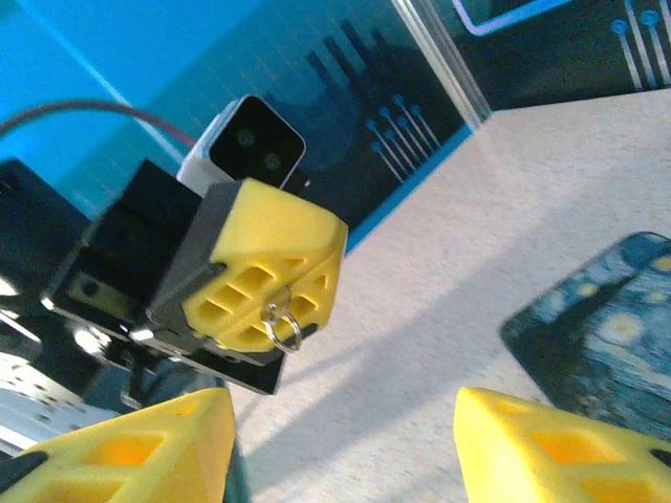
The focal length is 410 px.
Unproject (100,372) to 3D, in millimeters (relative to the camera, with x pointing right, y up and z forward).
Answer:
(-144, -71, 247)

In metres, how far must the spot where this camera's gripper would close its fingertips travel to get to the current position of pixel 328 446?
0.39

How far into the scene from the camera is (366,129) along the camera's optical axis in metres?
0.80

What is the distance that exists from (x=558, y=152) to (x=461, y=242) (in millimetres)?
184

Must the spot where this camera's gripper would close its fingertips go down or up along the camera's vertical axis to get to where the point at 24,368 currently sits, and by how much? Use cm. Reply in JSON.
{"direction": "down", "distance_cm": 2.9}

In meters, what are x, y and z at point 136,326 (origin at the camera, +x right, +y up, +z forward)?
(-0.075, -0.027, 0.153)

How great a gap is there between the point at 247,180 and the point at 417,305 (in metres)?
0.41

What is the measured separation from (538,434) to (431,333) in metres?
0.41

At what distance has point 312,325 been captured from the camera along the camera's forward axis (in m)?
0.15

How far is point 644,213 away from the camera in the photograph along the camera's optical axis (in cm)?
39.4

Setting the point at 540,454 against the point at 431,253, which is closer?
the point at 540,454

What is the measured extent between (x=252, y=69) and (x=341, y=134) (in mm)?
195

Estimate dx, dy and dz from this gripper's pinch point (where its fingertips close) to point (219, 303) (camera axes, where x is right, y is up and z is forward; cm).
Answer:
(-4.1, 1.9, 4.4)

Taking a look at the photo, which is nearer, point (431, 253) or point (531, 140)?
point (431, 253)

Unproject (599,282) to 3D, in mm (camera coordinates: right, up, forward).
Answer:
(182, -19, 282)

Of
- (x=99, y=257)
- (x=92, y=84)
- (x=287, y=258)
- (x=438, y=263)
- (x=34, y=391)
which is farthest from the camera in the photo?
(x=92, y=84)

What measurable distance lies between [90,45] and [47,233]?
0.57 meters

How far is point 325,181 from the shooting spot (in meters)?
0.79

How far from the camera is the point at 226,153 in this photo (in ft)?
0.65

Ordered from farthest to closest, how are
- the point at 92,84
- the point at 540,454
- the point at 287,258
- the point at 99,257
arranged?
the point at 92,84 > the point at 99,257 > the point at 287,258 > the point at 540,454

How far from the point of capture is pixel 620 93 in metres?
0.58

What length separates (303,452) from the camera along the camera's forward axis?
0.46 meters

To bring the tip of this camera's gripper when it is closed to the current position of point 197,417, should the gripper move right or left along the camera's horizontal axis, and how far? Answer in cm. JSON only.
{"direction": "left", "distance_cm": 2.7}

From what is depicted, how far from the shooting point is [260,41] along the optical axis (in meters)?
0.70

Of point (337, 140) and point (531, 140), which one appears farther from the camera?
point (337, 140)

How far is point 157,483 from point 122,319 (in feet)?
0.39

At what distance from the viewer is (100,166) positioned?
65.5 cm
